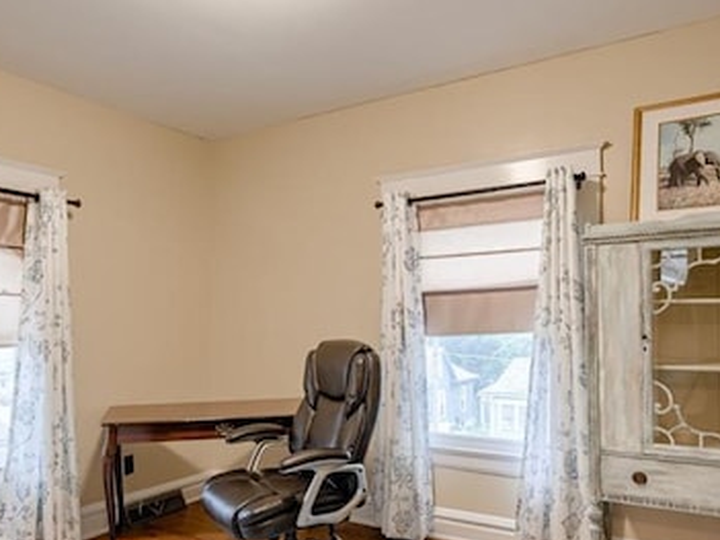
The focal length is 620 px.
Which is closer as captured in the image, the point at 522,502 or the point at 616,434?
the point at 616,434

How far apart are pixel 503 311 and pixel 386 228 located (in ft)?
2.58

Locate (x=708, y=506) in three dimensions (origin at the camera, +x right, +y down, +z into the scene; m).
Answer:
(1.33, 0.91, 2.43)

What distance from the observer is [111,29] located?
110 inches

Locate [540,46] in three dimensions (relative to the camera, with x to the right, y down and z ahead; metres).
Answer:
(0.85, -1.06, 3.22)

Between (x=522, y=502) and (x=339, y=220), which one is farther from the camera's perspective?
(x=339, y=220)

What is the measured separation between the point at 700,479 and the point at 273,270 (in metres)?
2.67

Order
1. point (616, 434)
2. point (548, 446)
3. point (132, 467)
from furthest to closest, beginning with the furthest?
point (132, 467), point (548, 446), point (616, 434)

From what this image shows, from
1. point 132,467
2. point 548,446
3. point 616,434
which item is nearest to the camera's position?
point 616,434

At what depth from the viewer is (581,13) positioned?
2900 mm

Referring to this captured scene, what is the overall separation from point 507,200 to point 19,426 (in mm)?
2797

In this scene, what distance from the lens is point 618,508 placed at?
3.01 metres

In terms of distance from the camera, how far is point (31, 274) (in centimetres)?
310

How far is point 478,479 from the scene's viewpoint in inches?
133

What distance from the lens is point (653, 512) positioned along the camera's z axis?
9.63ft

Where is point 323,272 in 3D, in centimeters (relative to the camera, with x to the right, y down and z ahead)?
(-25, 2, 395)

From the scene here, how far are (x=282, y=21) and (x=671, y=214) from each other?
1.92m

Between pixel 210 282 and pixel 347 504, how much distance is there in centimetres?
224

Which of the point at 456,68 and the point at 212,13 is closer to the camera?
the point at 212,13

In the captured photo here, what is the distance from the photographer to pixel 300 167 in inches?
161

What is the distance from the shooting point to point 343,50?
123 inches

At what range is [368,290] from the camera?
3.77 meters

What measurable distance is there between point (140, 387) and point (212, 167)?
5.54 ft
